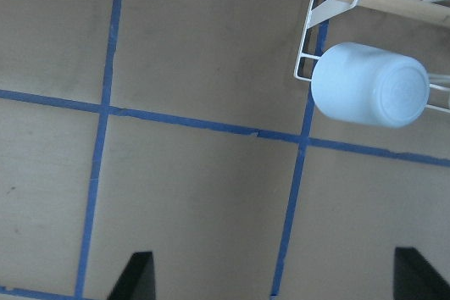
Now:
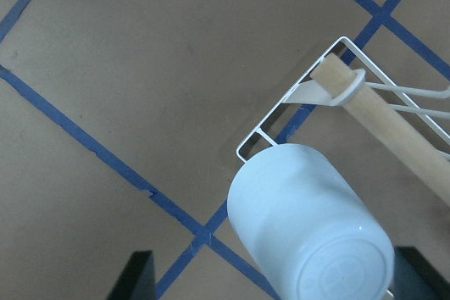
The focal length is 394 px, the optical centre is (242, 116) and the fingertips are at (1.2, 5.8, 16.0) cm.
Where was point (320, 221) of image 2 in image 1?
[375, 71]
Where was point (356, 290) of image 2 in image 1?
[413, 96]
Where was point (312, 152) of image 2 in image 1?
[347, 44]
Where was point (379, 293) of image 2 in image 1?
[426, 91]
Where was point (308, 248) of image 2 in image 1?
[377, 89]
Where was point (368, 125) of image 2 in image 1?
[376, 7]
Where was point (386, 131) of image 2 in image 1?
[386, 5]
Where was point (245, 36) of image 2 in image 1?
[259, 0]
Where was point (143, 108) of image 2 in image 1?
[222, 83]
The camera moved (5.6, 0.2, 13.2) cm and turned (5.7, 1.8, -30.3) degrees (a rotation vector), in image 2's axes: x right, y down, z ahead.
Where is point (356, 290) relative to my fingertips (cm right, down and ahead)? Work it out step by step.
Same point in image 1: (413, 96)
Lens distortion: small
Corrected for the turn = (413, 96) rotated by (-5.7, -1.8, 30.3) degrees = (377, 219)
Parallax in y = 219 - 290 = -71 px
Pixels from centre = 219 - 116 = 103 px
Depth = (focal length * move down - pixels from centre * move ahead) / parallax = (394 * 0.2 - 103 * 13.2) / (-71) = (78.8 - 1359.6) / (-71) = -1280.8 / (-71) = 18.0 cm
Right of the camera = (x - centre x) * depth / focal length = (356 - 242) * 18.0 / 394 = 5.2 cm
Down from the camera = (y - centre y) * depth / focal length = (290 - 116) * 18.0 / 394 = 7.9 cm
Offset = (right, down, depth) - fingertips = (5.2, 7.9, 18.0) - (1.2, 5.8, 16.0) = (4.0, 2.1, 2.0) cm
Would closing now pinch that exact spot? no
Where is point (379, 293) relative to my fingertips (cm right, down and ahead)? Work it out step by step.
Same point in image 1: (426, 91)
Lens distortion: small
Corrected for the turn = (426, 91) rotated by (-5.7, -1.8, 30.3) degrees = (391, 221)
Parallax in y = 221 - 293 = -72 px
Pixels from centre = 221 - 116 = 105 px
Depth = (focal length * move down - pixels from centre * move ahead) / parallax = (394 * 0.2 - 105 * 13.2) / (-72) = (78.8 - 1386) / (-72) = -1307.2 / (-72) = 18.2 cm
Right of the camera = (x - centre x) * depth / focal length = (379 - 242) * 18.2 / 394 = 6.3 cm
Down from the camera = (y - centre y) * depth / focal length = (293 - 116) * 18.2 / 394 = 8.2 cm
Offset = (right, down, depth) - fingertips = (6.3, 8.2, 18.2) - (1.2, 5.8, 16.0) = (5.1, 2.4, 2.2) cm
Would closing now pinch that exact spot? no
